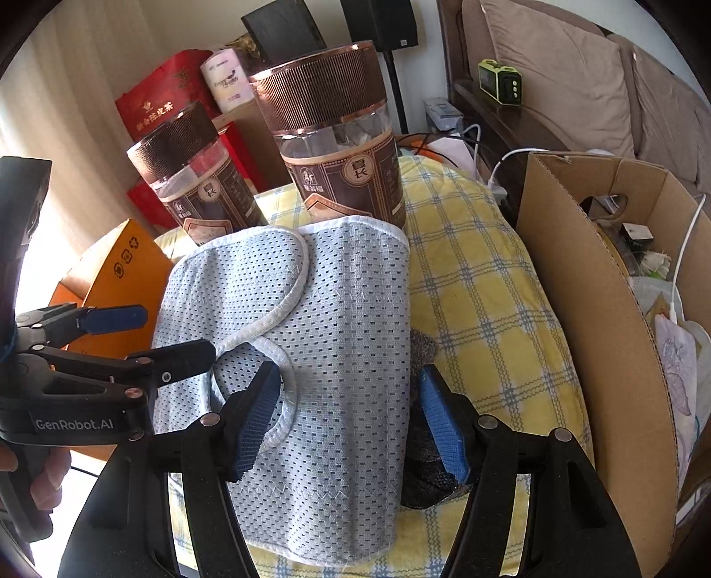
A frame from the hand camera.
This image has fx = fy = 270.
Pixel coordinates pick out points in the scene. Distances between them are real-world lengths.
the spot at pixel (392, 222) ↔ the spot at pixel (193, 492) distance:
0.159 m.
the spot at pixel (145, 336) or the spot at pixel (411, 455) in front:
The spot at pixel (411, 455).
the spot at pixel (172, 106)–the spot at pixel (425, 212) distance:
0.630 m.
